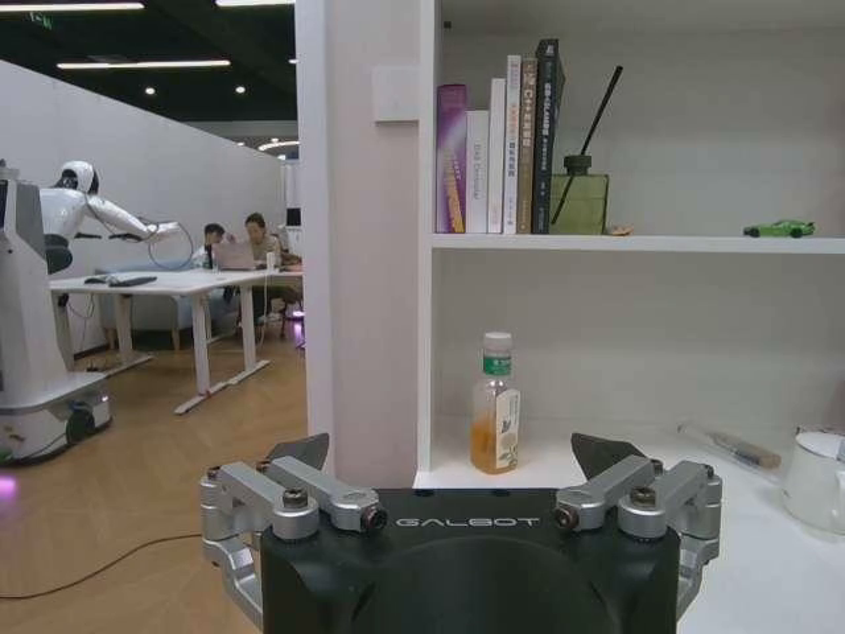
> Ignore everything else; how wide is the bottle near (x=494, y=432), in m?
0.07 meters
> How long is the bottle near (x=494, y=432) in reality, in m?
0.20 meters
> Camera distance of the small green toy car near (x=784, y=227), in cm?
71 centimeters
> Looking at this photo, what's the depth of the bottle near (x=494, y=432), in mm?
744 millimeters
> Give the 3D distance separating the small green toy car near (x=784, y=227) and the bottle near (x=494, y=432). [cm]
49 centimeters
